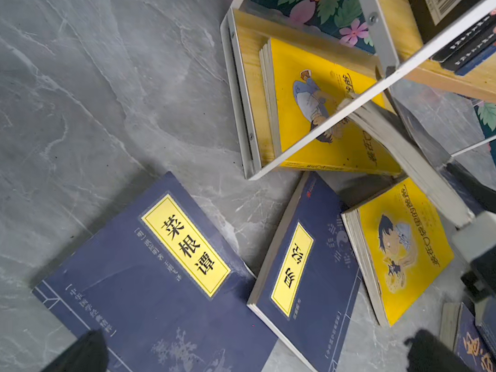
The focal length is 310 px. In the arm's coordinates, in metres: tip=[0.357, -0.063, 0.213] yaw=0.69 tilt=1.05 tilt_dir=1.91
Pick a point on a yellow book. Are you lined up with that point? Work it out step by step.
Yellow book: at (313, 107)
Spot straight below the gripper: (133, 350)
Gap right in the picture ≈ 0.159 m
Gap up in the picture ≈ 0.242 m
Picture right, in the arm's axes = (cos(yaw), sin(yaw)) = (cos(0.69), sin(0.69)) = (0.771, 0.637)
Picture up, in the arm's axes = (-sin(yaw), cos(yaw)) = (-0.637, 0.771)
Move = gap right × picture right + gap up × picture up = 0.159 × (0.771, 0.637) + 0.242 × (-0.637, 0.771) = (-0.032, 0.288) m
New position = tip + move = (0.357, -0.063) + (-0.032, 0.288) = (0.325, 0.225) m
Distance to move = √((-0.032)² + 0.288²) = 0.290 m
Lined up (within 0.02 m)? 0.290 ≥ 0.02, so no
